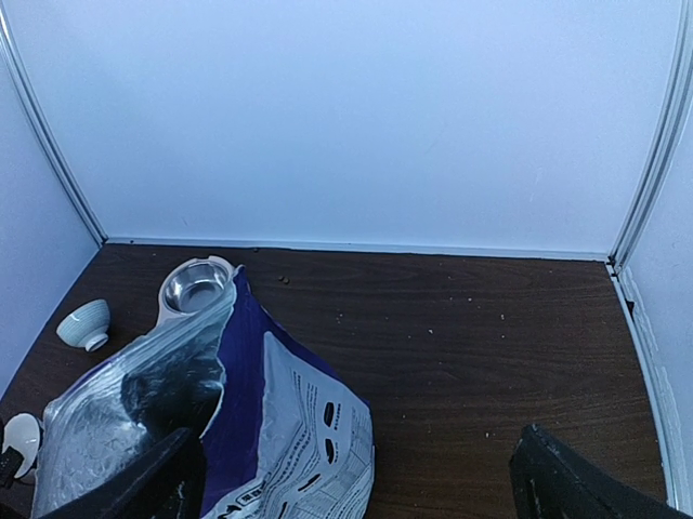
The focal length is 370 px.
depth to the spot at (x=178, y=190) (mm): 669
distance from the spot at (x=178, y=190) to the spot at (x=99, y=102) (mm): 250
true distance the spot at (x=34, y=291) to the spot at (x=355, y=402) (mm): 795
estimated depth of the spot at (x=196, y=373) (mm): 212
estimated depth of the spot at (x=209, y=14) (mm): 431
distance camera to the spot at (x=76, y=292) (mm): 657
